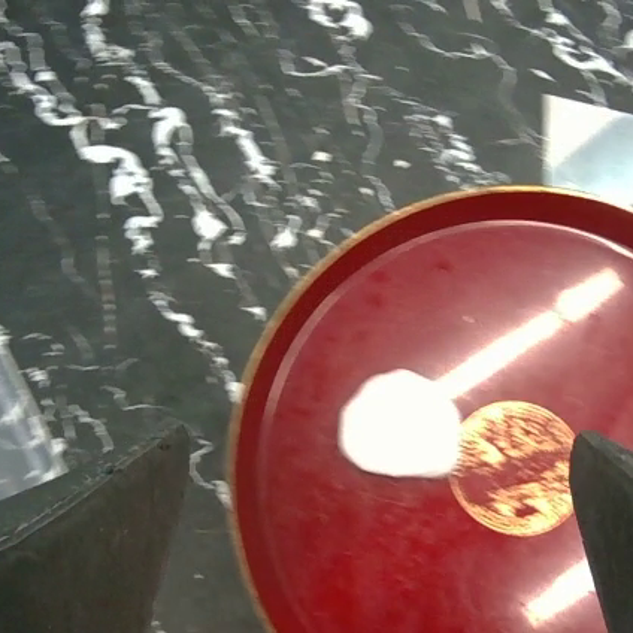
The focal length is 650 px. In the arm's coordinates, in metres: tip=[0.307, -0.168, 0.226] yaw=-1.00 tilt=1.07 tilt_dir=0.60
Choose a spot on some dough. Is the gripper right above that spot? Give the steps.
Dough: at (399, 417)
Going straight down, the gripper lands at: (401, 467)
Offset right in the image ≈ -0.002 m
Offset up in the image ≈ 0.027 m
Image right, in the arm's axes = (cos(yaw), sin(yaw)) = (cos(-1.00), sin(-1.00)) = (0.540, -0.841)
Image up, in the arm's axes = (-sin(yaw), cos(yaw)) = (0.841, 0.540)
Move = offset right * image right + offset up * image up = -0.002 * (0.540, -0.841) + 0.027 * (0.841, 0.540) = (0.022, 0.016) m
New position = tip + move = (0.307, -0.168) + (0.022, 0.016) = (0.329, -0.152) m
Distance to move = sqrt(0.022^2 + 0.016^2) = 0.027 m
Lined up (within 0.02 m)? 0.027 >= 0.02, so no
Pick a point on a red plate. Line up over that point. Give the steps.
Red plate: at (521, 291)
Going straight down, the gripper lands at: (401, 467)
Offset right in the image ≈ 0.068 m
Offset up in the image ≈ 0.098 m
Image right, in the arm's axes = (cos(yaw), sin(yaw)) = (cos(-1.00), sin(-1.00)) = (0.540, -0.841)
Image up, in the arm's axes = (-sin(yaw), cos(yaw)) = (0.841, 0.540)
Move = offset right * image right + offset up * image up = 0.068 * (0.540, -0.841) + 0.098 * (0.841, 0.540) = (0.119, -0.004) m
New position = tip + move = (0.307, -0.168) + (0.119, -0.004) = (0.426, -0.172) m
Distance to move = sqrt(0.119^2 + (-0.004)^2) = 0.119 m
Lined up to begin with (within 0.02 m)? 0.119 >= 0.02, so no
